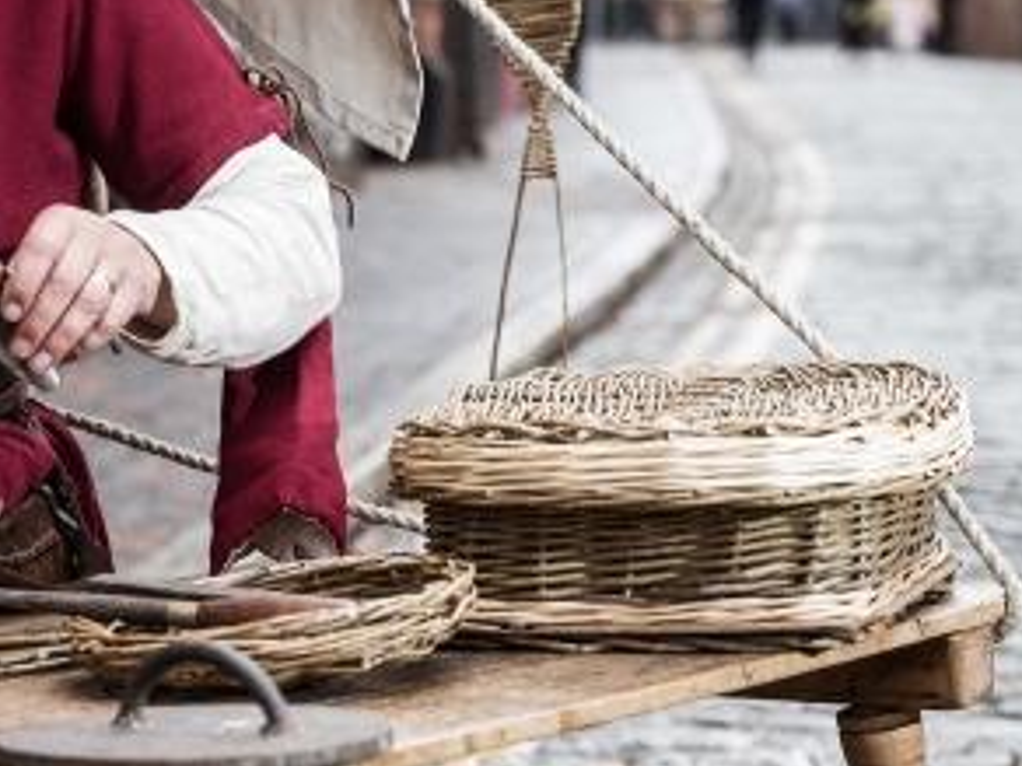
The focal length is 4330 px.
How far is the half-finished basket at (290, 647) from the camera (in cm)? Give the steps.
Edge pixels: (81, 662), (477, 596)
Actual size ~ 28.8 cm
Size in pixels = sqrt((477 - 81)**2 + (662 - 596)**2) = 401 px
Distance = focal length * actual size / size in pixels = 4330 * 28.8 / 401 = 311.0 cm
